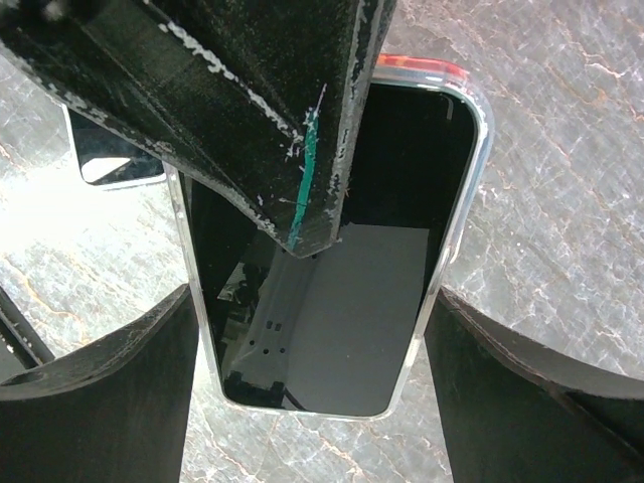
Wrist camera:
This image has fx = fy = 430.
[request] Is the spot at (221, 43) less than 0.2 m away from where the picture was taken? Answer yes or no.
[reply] yes
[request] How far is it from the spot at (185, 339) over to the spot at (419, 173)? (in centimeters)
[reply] Somewhere around 7.7 cm.
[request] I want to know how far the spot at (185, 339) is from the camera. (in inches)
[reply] The depth is 4.7 in.
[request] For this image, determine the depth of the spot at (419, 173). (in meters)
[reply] Somewhere near 0.110 m.
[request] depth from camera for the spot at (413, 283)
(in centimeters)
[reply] The spot at (413, 283) sits about 12.9 cm away.
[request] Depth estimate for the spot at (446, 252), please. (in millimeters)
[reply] 123 mm.
